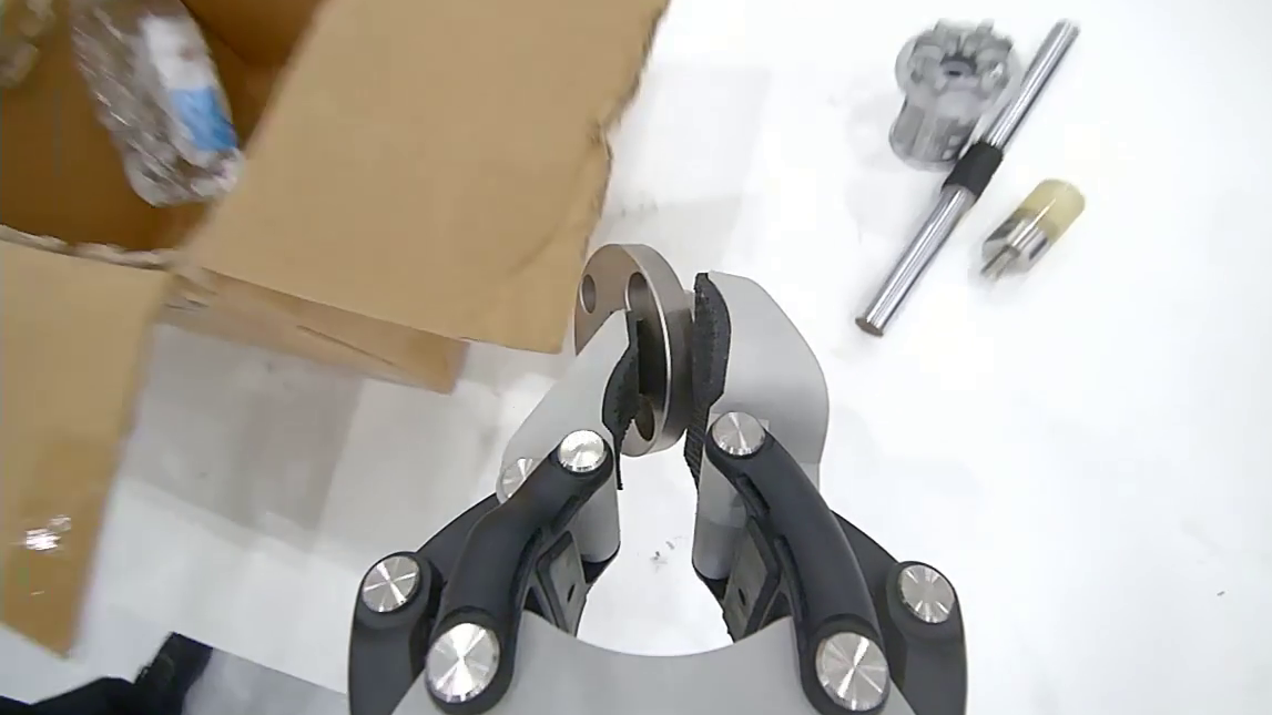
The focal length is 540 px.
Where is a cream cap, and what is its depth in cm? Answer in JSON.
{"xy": [1029, 228], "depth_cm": 25.0}
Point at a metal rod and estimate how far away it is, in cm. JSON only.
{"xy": [976, 170], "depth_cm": 27.1}
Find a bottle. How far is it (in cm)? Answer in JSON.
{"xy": [155, 75], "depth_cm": 33.2}
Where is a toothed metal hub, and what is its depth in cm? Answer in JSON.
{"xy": [947, 88], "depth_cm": 25.3}
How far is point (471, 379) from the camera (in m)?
0.31
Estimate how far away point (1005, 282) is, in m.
0.27
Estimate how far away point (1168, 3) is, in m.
0.30
